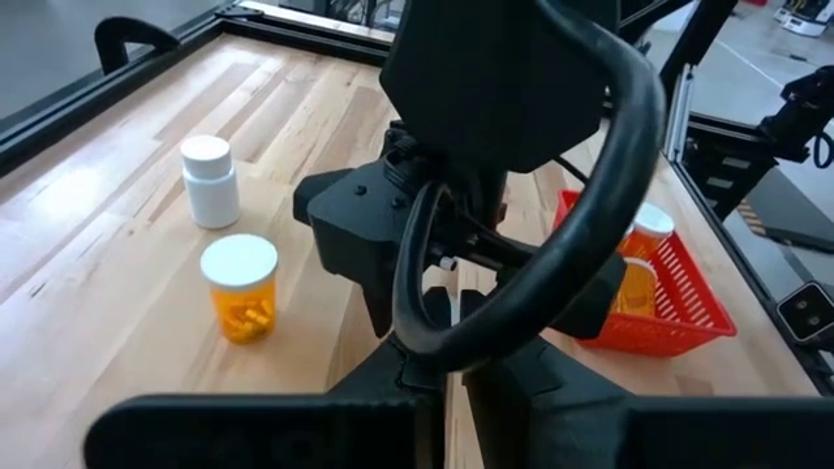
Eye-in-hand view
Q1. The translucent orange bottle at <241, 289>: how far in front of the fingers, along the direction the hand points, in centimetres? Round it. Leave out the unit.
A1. 13

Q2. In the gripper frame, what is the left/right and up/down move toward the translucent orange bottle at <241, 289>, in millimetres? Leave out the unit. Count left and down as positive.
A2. [+117, +59]

